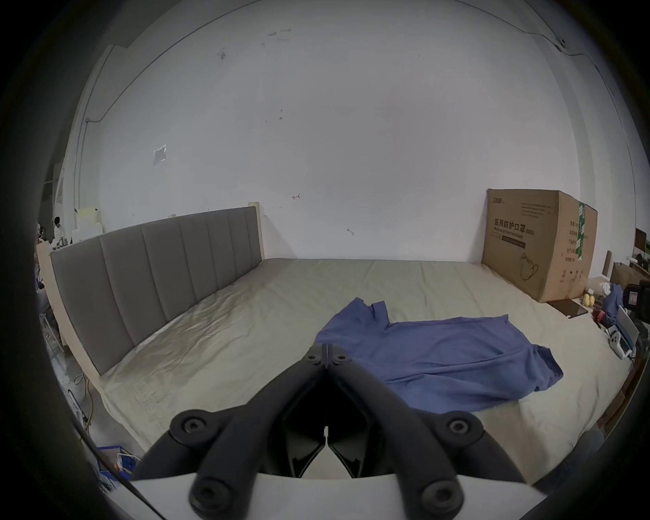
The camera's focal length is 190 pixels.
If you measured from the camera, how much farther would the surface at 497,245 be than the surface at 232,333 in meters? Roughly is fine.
0.35
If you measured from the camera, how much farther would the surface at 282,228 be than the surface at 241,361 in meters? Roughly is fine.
0.83
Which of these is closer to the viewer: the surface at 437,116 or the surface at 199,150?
surface at 437,116
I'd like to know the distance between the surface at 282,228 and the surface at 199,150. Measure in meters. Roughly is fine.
0.98
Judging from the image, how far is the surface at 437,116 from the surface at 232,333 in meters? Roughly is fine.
1.47
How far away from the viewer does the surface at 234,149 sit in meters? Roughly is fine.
1.12
